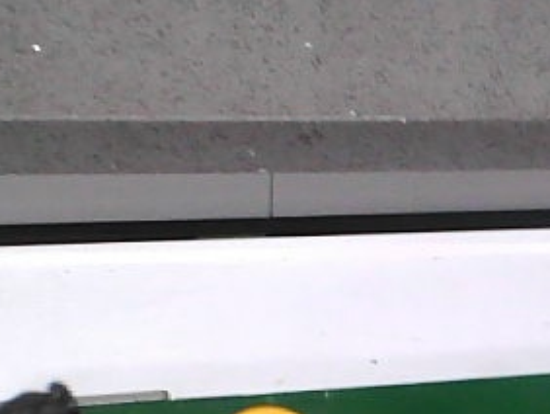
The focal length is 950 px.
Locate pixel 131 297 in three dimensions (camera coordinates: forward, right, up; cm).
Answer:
(56.7, -8.1, -5.2)

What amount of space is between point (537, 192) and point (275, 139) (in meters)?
0.177

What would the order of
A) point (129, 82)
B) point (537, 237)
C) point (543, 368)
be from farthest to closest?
point (537, 237)
point (129, 82)
point (543, 368)

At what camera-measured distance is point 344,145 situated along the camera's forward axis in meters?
0.556

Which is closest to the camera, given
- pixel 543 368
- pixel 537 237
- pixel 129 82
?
pixel 543 368

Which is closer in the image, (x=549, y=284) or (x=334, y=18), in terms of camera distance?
(x=549, y=284)

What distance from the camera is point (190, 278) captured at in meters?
0.579

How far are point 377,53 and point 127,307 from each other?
0.215 metres

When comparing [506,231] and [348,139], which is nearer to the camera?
[348,139]

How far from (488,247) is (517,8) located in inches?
6.69

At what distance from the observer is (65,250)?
0.596 metres

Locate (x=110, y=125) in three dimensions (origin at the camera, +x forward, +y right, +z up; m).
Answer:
(0.542, -0.088, 0.044)

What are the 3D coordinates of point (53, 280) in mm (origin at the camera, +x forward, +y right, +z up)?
(578, -126, -43)

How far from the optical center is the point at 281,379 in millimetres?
519

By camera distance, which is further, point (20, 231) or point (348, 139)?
point (20, 231)

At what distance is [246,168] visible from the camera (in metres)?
0.567

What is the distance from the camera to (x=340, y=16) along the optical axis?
2.068 feet

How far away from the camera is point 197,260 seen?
0.589 metres

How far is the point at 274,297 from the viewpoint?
566 millimetres

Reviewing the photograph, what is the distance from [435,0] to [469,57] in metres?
0.073

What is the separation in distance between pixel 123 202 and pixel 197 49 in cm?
10.2

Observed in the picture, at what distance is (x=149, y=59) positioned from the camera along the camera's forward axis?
0.584 m

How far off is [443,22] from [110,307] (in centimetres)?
27.9
